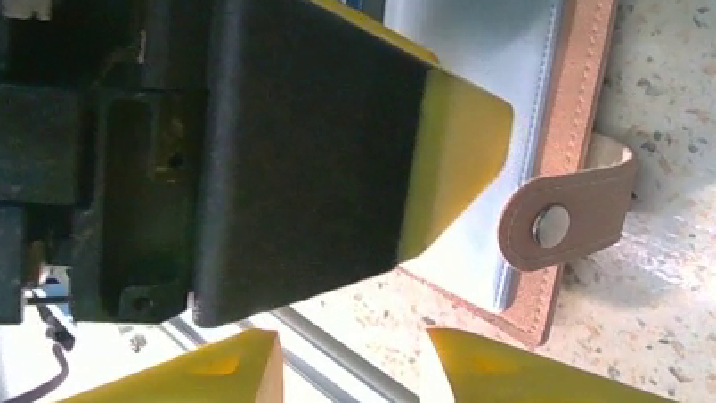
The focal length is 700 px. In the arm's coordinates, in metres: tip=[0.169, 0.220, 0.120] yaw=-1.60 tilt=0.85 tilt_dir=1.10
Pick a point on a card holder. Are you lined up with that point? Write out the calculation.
Card holder: pixel (554, 209)
Spot straight below the gripper: (677, 201)
Offset right in the picture ≈ -0.011 m
Offset up in the picture ≈ 0.004 m
Picture right, in the arm's axes = (cos(yaw), sin(yaw)) = (cos(-1.60), sin(-1.60)) = (-0.029, -1.000)
Picture up, in the arm's axes = (-sin(yaw), cos(yaw)) = (1.000, -0.029)
Move = offset right × picture right + offset up × picture up = -0.011 × (-0.029, -1.000) + 0.004 × (1.000, -0.029) = (0.004, 0.011) m
Target = tip + move = (0.169, 0.220) + (0.004, 0.011) = (0.173, 0.231) m
Distance to move = √(0.004² + 0.011²) = 0.012 m
Lined up (within 0.02 m)? 0.012 < 0.02, so yes
